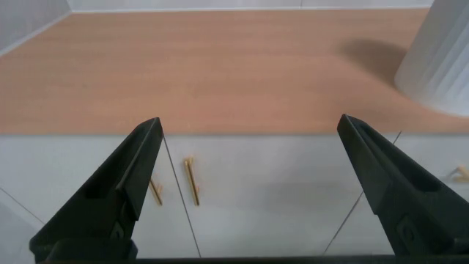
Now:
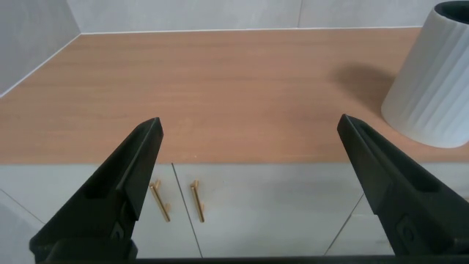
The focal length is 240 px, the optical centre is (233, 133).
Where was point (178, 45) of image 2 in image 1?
[174, 21]
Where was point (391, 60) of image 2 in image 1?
[401, 36]
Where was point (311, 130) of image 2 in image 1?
[318, 100]
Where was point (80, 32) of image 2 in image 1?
[71, 10]
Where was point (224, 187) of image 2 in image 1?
[222, 165]
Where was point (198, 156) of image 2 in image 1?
[192, 124]
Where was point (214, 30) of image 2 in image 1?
[212, 9]
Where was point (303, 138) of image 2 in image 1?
[310, 107]
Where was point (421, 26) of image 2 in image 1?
[428, 6]
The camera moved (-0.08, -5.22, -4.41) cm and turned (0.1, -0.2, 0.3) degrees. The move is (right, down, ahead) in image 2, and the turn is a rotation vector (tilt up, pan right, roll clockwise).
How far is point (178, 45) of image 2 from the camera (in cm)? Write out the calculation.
In image 1: (174, 21)
Lens distortion: small
With the camera's turn undone = (174, 21) rotated by (-0.1, 0.2, -0.3) degrees = (174, 22)
Parallax in y = 22 - 45 = -23 px
Pixels from centre = 22 - 133 = -111 px
Depth = (focal length * move down - pixels from centre * move ahead) / parallax = (240 * (-5.22) - (-111) * (-4.41)) / (-23) = (-1252.8 - 489.51) / (-23) = -1742.31 / (-23) = 75.8 cm
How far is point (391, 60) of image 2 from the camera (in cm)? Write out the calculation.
In image 1: (401, 36)
Lens distortion: small
With the camera's turn undone = (401, 36) rotated by (-0.1, 0.2, -0.3) degrees = (402, 35)
Parallax in y = 35 - 60 = -25 px
Pixels from centre = 35 - 133 = -98 px
Depth = (focal length * move down - pixels from centre * move ahead) / parallax = (240 * (-5.22) - (-98) * (-4.41)) / (-25) = (-1252.8 - 432.18) / (-25) = -1684.98 / (-25) = 67.4 cm
